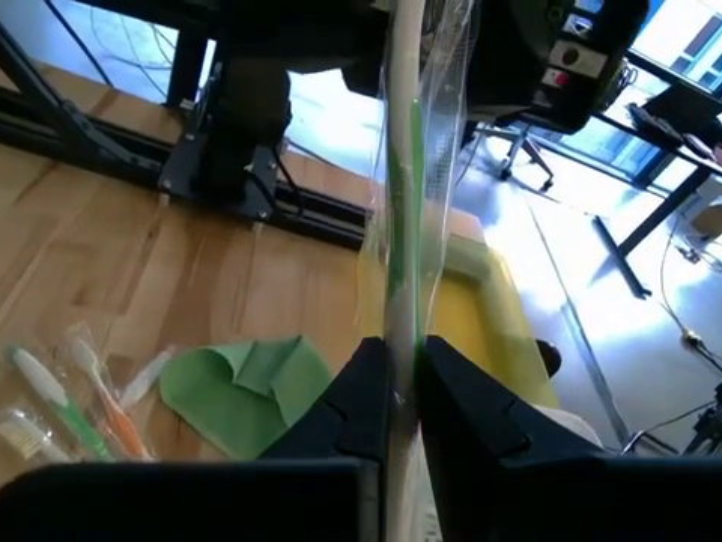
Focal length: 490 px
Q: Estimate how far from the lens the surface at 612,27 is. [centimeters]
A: 18.4 cm
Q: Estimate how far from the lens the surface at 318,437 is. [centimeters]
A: 6.3 cm
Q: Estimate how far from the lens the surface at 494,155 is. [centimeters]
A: 345.5 cm
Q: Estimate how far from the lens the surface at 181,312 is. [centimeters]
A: 44.5 cm
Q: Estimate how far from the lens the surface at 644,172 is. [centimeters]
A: 386.1 cm
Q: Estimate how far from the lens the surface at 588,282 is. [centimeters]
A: 268.2 cm
